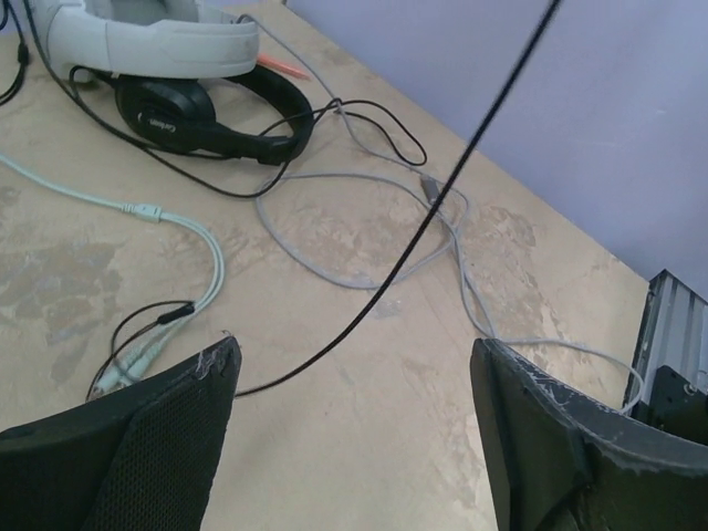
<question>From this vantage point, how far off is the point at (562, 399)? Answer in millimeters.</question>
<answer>The point at (562, 399) sits about 100 millimeters away.</answer>
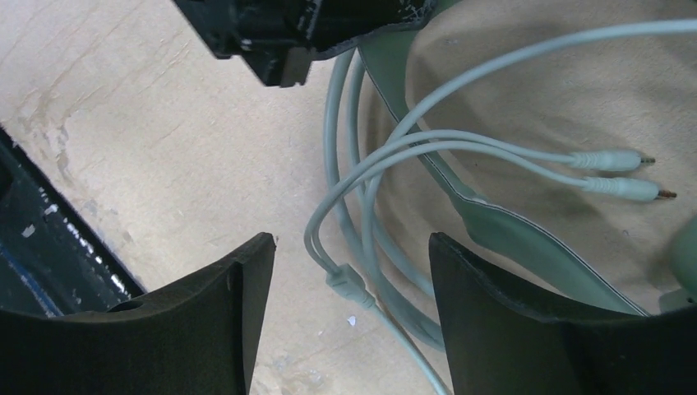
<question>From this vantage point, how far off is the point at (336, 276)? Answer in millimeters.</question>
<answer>The point at (336, 276) sits about 195 millimeters away.</answer>
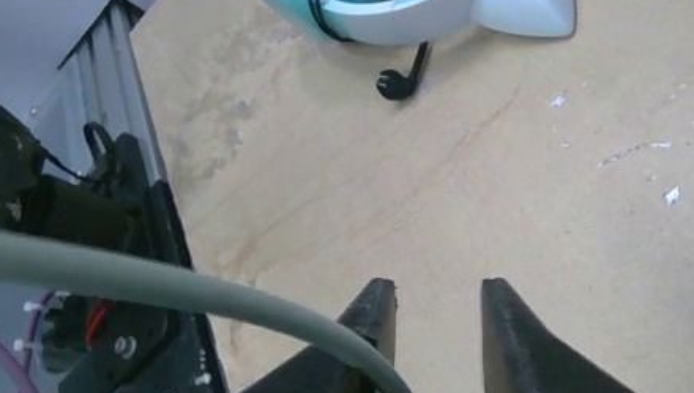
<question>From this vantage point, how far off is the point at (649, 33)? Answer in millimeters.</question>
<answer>The point at (649, 33) sits about 270 millimeters away.</answer>
